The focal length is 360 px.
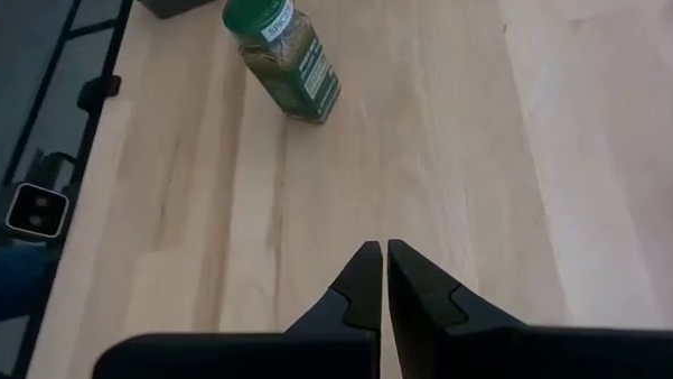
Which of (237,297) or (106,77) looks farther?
(106,77)

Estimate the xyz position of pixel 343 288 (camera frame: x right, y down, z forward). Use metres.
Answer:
(0.001, 0.020, 0.074)

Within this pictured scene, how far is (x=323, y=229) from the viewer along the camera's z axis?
275 millimetres

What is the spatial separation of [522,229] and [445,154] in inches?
2.94

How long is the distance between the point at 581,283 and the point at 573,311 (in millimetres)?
17

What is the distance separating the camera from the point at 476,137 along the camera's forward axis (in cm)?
26.4

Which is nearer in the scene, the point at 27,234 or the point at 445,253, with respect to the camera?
the point at 445,253

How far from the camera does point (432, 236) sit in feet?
0.81

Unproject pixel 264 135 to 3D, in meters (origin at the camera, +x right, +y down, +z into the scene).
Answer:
(-0.064, -0.048, 0.326)

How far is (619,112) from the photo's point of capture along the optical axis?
23.9 centimetres

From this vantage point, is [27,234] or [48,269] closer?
[27,234]

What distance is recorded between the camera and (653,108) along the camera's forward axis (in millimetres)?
234

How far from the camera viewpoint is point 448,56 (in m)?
0.30

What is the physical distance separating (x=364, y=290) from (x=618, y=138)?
24.8 cm

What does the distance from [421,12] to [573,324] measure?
0.892 feet

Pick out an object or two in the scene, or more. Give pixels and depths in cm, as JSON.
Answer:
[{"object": "green-lidded jar", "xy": [283, 47], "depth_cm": 23.9}]

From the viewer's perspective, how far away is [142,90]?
1.320 feet

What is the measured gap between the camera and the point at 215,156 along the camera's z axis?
33.5 cm
